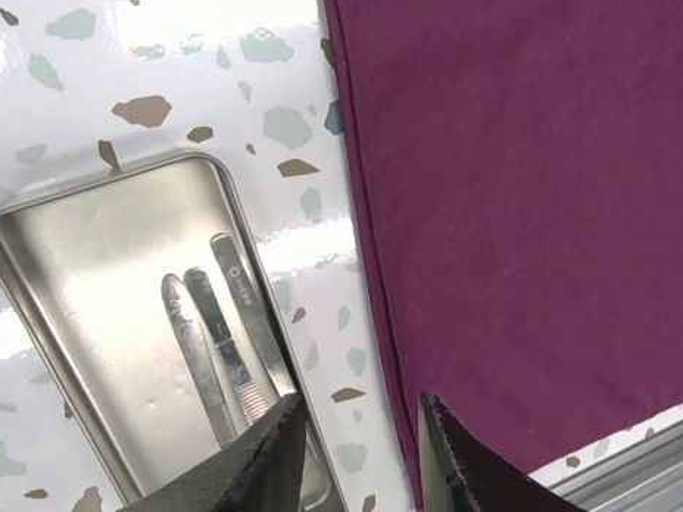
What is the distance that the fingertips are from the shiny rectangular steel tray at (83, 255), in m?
Around 0.151 m.
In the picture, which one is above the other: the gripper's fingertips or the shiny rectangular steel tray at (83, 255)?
The shiny rectangular steel tray at (83, 255).
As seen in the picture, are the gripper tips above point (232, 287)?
No.
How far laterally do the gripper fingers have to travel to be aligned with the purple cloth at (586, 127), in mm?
113 mm to the right.
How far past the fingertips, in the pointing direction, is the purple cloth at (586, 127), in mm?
Around 195 mm.
